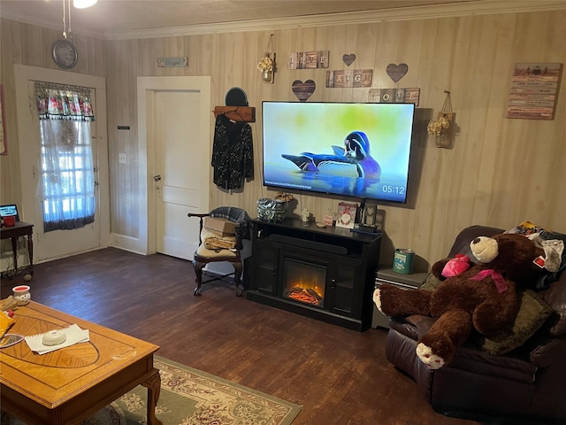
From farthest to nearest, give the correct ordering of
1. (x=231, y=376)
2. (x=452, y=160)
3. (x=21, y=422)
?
(x=452, y=160) > (x=231, y=376) > (x=21, y=422)

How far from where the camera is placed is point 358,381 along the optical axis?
2771 millimetres

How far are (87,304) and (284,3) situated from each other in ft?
9.97

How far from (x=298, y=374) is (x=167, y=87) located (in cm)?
339

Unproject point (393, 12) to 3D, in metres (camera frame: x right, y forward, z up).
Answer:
(0.89, 3.41, 1.60)

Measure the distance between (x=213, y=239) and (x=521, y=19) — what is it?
3.04 m

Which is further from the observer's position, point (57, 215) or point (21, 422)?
point (57, 215)

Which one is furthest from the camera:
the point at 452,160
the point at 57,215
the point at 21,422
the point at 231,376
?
the point at 57,215

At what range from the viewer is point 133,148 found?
5.05 m

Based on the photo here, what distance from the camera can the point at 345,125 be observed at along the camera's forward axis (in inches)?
141

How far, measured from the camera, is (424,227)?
11.6 ft

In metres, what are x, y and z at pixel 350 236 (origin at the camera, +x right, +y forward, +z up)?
(0.56, 3.50, -0.20)

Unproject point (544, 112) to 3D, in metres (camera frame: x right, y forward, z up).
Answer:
(1.86, 3.03, 0.72)

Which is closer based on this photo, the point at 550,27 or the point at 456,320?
the point at 456,320

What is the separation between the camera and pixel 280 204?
154 inches

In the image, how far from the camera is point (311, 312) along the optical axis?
3.68m

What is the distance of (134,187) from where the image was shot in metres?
5.14

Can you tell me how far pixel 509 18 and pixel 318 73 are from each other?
1522mm

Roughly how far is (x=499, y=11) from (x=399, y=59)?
29.8 inches

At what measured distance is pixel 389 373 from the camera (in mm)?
2881

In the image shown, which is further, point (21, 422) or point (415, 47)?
point (415, 47)

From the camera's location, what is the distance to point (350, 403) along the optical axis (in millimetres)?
2531

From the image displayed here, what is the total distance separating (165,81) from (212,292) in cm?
237
